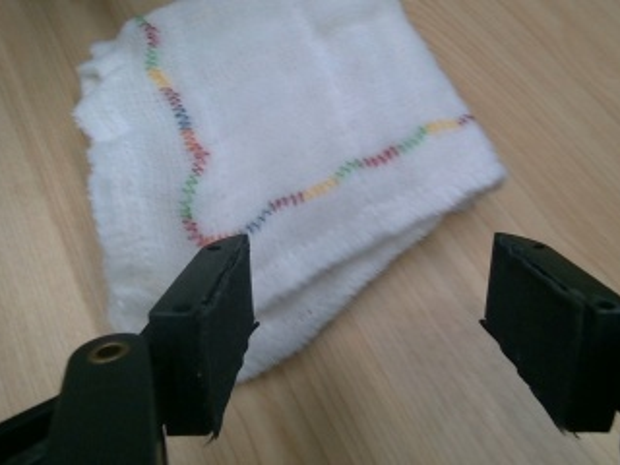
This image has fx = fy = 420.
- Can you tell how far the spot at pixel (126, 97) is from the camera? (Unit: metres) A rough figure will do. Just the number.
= 0.15
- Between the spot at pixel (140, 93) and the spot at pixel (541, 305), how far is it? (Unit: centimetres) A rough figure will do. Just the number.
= 15
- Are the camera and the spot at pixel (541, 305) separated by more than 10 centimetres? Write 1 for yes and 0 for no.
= 0
